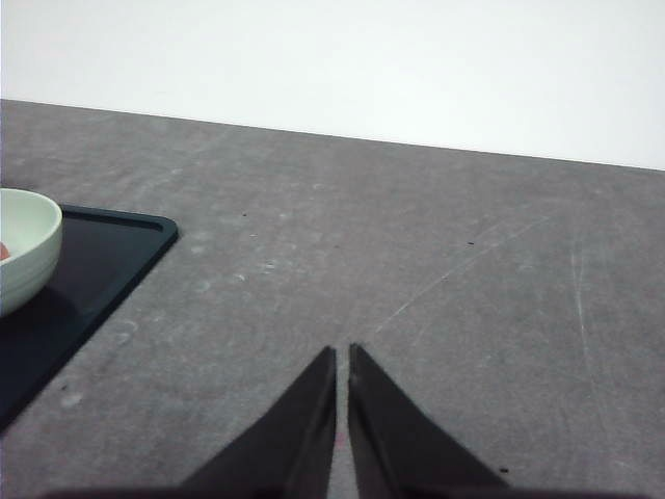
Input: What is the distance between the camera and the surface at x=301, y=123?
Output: 71.4 cm
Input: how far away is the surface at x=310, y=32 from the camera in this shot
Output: 65.0 cm
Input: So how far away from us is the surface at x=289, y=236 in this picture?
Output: 44.2 cm
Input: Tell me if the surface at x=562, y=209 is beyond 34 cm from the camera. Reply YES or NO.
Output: YES
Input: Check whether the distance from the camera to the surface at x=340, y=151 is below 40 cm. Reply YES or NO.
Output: NO
